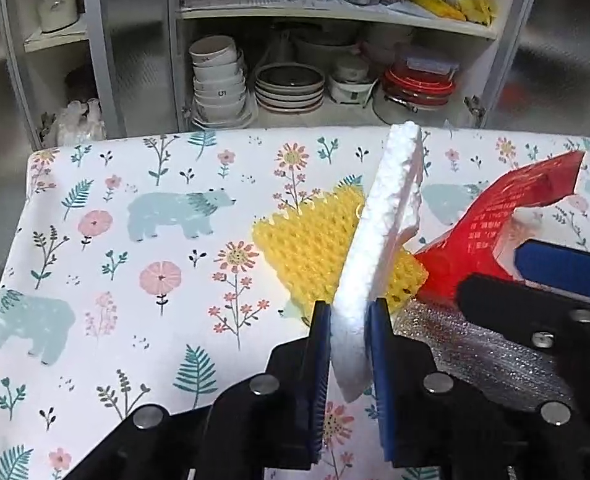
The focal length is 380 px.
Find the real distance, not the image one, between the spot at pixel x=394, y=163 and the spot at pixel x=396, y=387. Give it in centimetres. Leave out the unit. 8.3
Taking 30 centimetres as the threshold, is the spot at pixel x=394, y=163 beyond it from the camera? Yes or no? no
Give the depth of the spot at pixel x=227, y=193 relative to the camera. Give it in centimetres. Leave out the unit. 22.9
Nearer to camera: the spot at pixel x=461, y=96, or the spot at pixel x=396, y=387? spot at pixel x=396, y=387
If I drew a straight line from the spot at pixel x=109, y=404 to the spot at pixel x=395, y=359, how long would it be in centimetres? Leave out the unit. 12.8
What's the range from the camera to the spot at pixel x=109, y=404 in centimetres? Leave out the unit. 14.3
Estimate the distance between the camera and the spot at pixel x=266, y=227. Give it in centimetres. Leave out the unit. 20.5
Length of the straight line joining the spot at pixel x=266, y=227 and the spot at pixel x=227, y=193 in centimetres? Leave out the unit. 4.1
